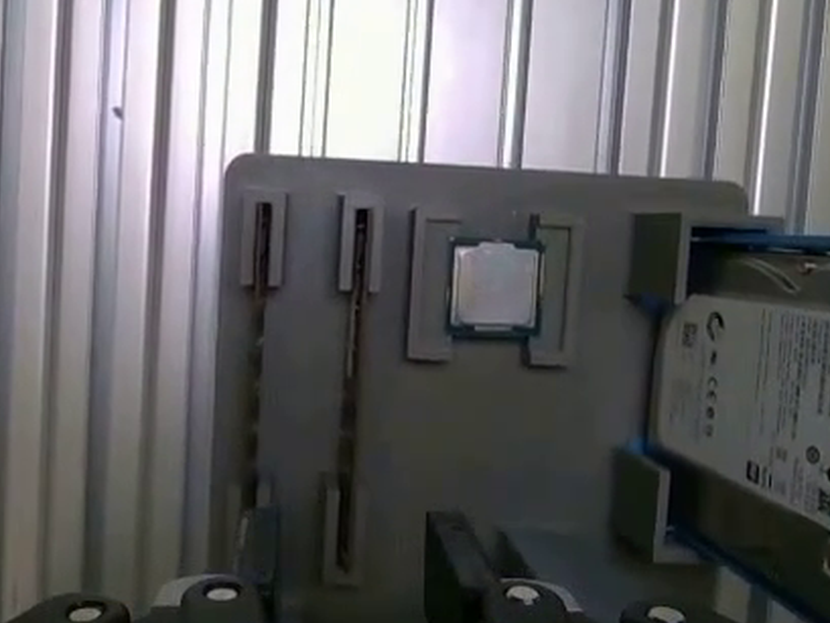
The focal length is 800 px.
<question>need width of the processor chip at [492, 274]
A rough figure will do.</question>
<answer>0.03 m.</answer>
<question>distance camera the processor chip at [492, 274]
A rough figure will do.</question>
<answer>0.30 m.</answer>
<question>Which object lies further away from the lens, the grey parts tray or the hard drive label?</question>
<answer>The grey parts tray.</answer>
